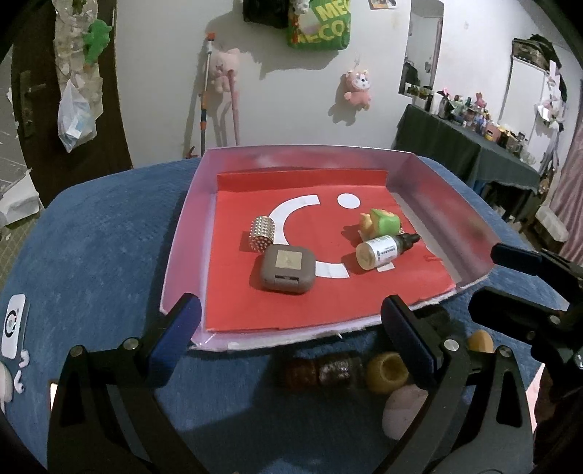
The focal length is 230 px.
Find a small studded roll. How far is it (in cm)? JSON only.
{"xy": [262, 232], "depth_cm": 22.4}
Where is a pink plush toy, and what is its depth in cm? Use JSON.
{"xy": [357, 81], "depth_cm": 101.1}
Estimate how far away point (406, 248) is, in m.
0.226
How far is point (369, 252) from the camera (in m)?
0.209
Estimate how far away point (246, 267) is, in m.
0.216
